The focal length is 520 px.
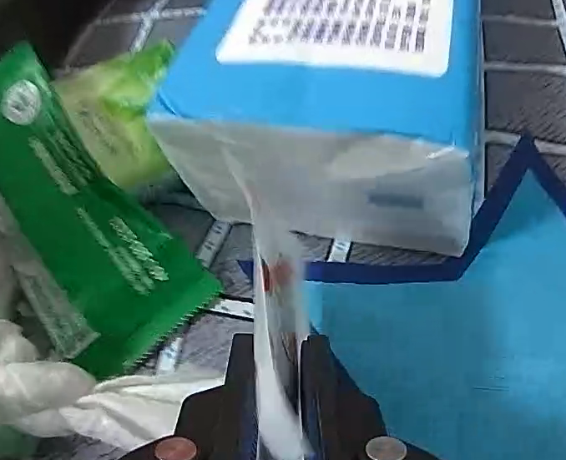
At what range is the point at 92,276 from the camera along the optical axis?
153 mm

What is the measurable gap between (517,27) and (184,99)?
0.159 m

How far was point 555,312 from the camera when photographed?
0.437ft

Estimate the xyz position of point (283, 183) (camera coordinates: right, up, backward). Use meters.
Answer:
(0.000, 0.013, -0.144)

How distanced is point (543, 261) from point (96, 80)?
180mm

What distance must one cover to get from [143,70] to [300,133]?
0.325ft

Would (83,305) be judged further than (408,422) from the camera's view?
Yes

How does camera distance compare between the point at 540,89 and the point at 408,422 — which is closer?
the point at 408,422

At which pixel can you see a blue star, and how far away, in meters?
(520, 370), 0.127 meters

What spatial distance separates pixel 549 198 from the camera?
6.08 inches

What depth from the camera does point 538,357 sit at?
12.7 cm

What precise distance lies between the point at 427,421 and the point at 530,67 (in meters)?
0.146

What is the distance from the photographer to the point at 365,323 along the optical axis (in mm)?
145

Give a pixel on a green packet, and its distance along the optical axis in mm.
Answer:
[69, 219], 158 mm

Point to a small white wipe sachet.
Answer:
[275, 320]

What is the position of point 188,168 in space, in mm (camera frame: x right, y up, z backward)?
(-29, 19, -153)

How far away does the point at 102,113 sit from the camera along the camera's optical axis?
18.7cm

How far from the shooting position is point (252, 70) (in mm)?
132

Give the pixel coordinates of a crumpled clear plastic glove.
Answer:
(44, 386)

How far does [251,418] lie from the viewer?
0.304 feet

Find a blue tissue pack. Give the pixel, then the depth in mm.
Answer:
[353, 53], 127 mm

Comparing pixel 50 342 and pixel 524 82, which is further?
pixel 524 82
